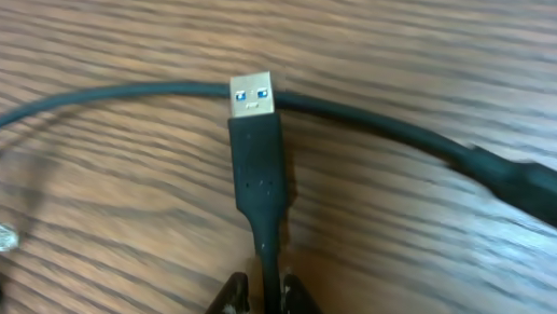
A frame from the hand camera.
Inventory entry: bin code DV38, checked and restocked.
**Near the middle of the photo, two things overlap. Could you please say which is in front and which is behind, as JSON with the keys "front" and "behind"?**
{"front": "USB plug", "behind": "dark cable"}

**need distance the table at (408,38) to pixel (447,169)
(Unit: m)**
0.038 m

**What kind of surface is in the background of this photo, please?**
A brown wood-grain surface

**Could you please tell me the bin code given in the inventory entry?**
DV38

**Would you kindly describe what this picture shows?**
A black USB plug with a metal end points away from the camera, with a dark cable running behind it over a brown wood-grain surface.

